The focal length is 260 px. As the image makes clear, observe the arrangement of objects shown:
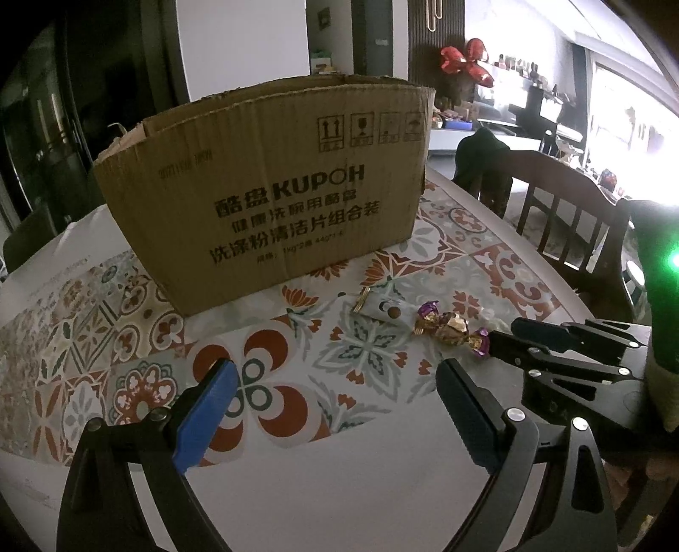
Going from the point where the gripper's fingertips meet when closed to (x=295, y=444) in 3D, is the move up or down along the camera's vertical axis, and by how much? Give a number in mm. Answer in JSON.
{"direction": "down", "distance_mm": 60}

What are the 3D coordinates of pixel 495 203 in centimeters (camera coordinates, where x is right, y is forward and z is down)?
(29.7, 40.1, -15.9)

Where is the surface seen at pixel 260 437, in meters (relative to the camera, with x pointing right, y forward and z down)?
(-0.047, 0.140, 0.093)

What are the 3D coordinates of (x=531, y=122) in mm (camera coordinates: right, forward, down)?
(2479, 2097, -2115)

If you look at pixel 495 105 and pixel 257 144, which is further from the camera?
pixel 495 105

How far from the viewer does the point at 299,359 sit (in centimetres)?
17.7

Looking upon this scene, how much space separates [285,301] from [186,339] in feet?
0.301

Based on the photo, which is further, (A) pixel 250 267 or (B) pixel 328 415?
(A) pixel 250 267

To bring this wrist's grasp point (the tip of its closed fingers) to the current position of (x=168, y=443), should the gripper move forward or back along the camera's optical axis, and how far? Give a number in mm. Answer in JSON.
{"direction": "back", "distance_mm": 74}

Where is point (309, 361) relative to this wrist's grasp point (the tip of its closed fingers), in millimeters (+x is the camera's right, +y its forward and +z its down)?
(-18, 45, 15)

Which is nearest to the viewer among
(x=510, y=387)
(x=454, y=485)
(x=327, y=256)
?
(x=454, y=485)

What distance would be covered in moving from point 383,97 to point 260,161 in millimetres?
88

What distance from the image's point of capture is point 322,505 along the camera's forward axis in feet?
0.366

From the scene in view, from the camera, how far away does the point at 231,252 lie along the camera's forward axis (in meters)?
0.175

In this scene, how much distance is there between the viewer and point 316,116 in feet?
0.421

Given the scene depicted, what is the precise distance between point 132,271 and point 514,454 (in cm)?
36.9

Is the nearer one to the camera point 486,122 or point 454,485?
point 454,485

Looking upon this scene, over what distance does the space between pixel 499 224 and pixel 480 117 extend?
9.417 ft

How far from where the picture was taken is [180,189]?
125mm

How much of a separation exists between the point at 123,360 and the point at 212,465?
5.25 inches

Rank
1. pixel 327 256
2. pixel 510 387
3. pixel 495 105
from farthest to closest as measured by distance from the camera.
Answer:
pixel 495 105, pixel 327 256, pixel 510 387

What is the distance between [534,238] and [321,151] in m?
1.856

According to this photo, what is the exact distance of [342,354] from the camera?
0.583 feet

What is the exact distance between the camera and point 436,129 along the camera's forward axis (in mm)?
1759

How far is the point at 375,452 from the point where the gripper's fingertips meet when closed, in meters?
0.067

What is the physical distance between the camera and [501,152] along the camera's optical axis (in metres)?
0.332

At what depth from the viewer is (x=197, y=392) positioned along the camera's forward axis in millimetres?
81
